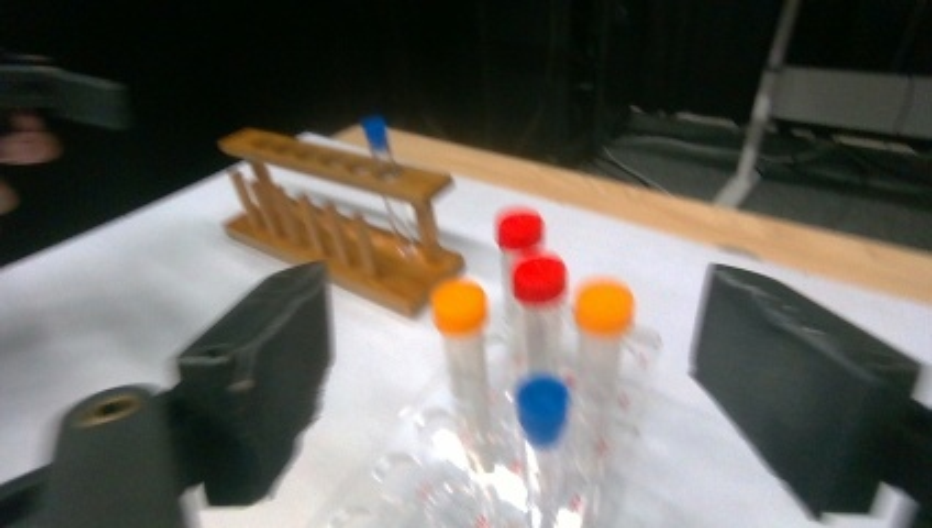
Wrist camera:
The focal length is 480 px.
### How wide is the blue cap seen at (541, 405), so I know how far to open the claw?
1.5cm

### Quick question, how long is the blue cap seen at (541, 405)?
1. 7.8cm 2. 4.3cm 3. 2.3cm 4. 14.2cm
3. 2.3cm

